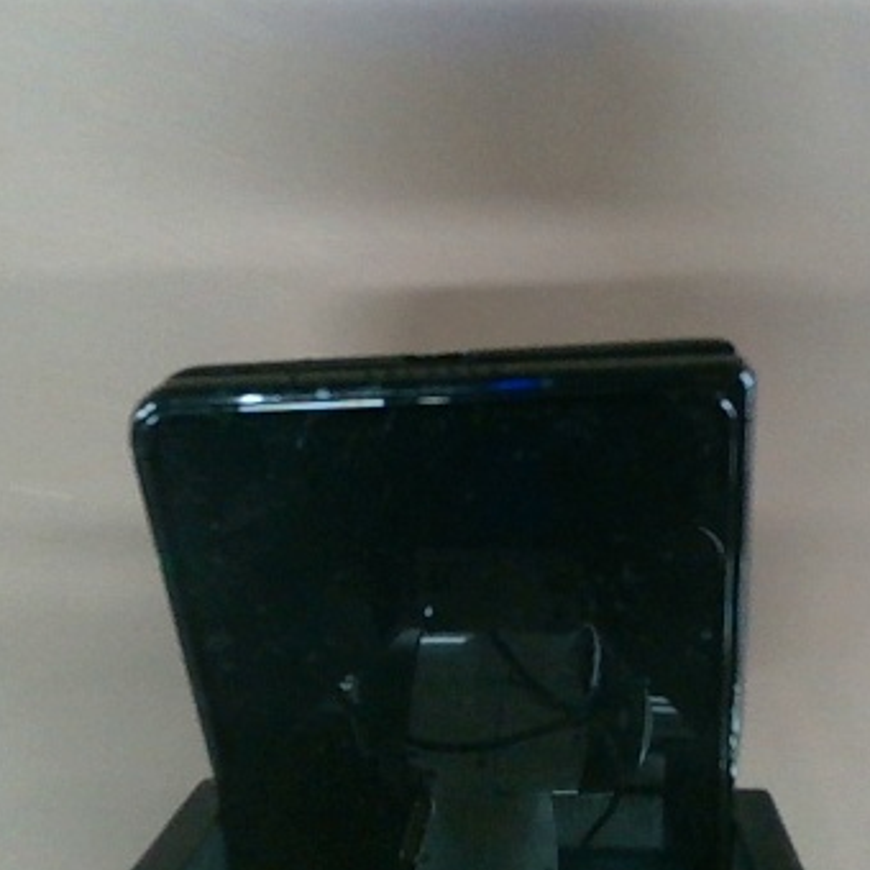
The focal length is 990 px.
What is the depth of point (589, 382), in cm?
11.1
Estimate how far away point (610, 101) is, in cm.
16.7
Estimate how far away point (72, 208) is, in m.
0.17
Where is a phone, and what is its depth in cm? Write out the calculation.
Location: (454, 569)
Opposite edges: (202, 728), (736, 699)
Span in the image = sqrt((736 - 202)^2 + (728 - 699)^2) = 535 px
Actual span ≈ 7.0 cm
Distance from the camera = focal length * actual span / span in the image = 990 * 7.0 / 535 = 13.0 cm
